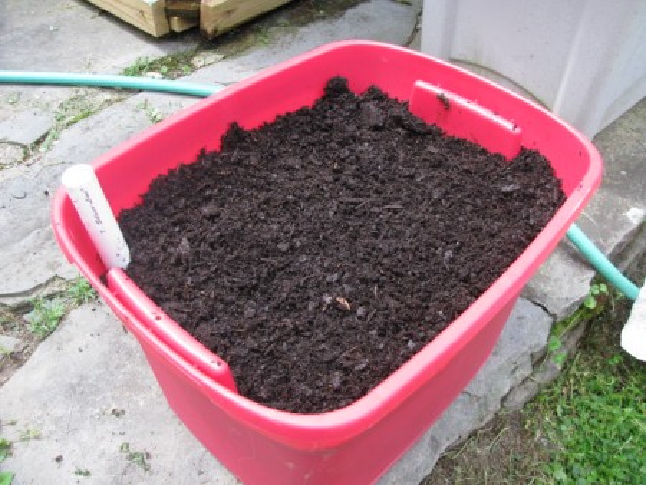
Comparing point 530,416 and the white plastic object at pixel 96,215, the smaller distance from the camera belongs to the white plastic object at pixel 96,215.
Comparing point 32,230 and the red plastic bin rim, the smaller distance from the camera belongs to the red plastic bin rim.
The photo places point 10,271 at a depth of 125.9 cm.
